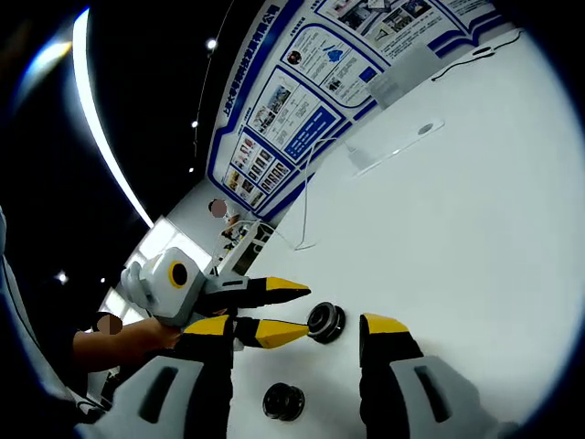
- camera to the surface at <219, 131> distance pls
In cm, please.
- 287.6cm.
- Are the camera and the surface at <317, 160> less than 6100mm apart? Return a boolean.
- True
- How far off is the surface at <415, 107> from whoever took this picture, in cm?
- 41.5cm.
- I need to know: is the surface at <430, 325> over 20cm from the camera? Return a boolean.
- False
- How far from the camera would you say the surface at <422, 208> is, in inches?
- 7.2in.
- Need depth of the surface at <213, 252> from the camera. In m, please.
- 3.767m.
